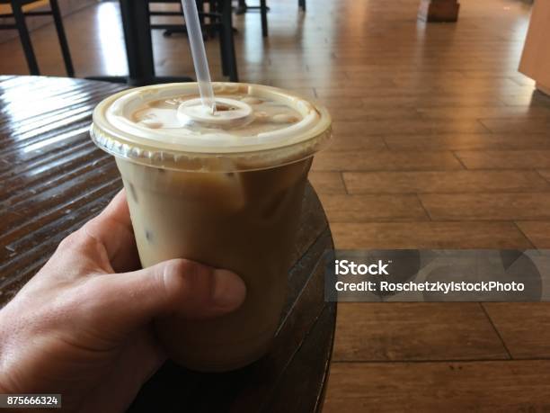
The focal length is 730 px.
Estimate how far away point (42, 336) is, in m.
0.288
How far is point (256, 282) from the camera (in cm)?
31.1
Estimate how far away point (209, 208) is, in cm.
28.9
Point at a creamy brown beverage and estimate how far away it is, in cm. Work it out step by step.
Position in the image: (215, 199)
Edges: (196, 85), (239, 366)
Apparent size = sqrt((239 - 196)**2 + (366 - 85)**2) = 284 px
Physical size ~ 11.7 cm
Distance = focal length * physical size / apparent size = 730 * 11.7 / 284 = 30.1 cm
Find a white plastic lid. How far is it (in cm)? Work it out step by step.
Position in the image: (208, 133)
Edges: (93, 126), (328, 130)
Apparent size = sqrt((328 - 93)**2 + (130 - 126)**2) = 235 px
Physical size ~ 9.8 cm
Distance = focal length * physical size / apparent size = 730 * 9.8 / 235 = 30.4 cm
